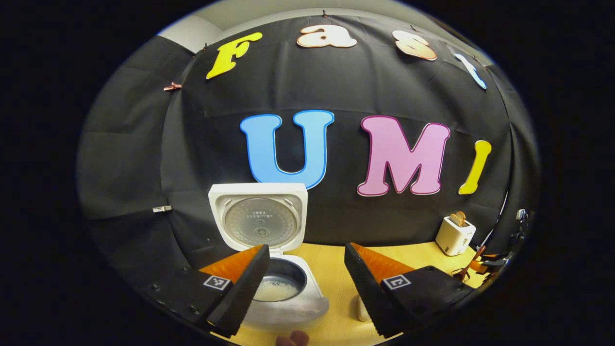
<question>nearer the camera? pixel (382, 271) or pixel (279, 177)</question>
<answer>Going with pixel (382, 271).</answer>
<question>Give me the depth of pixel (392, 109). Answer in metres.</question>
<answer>Roughly 0.420 m.</answer>
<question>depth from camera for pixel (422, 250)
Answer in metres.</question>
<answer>I'd estimate 0.505 m.</answer>
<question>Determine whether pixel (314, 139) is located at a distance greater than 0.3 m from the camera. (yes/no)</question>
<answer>yes</answer>
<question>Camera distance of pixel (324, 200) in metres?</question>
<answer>I'd estimate 0.552 m.</answer>
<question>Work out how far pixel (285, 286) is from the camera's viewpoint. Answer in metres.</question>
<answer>Pixel (285, 286) sits about 0.357 m away.</answer>
